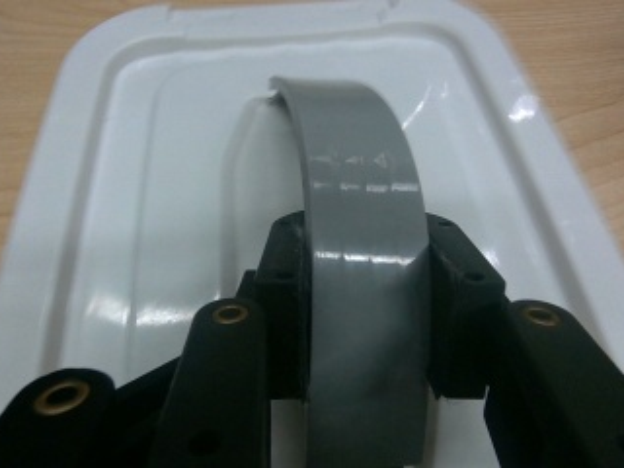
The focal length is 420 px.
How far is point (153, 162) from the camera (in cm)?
15.0
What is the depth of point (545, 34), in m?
0.184
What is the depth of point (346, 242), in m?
0.084
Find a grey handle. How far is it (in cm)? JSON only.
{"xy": [361, 254], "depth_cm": 8.3}
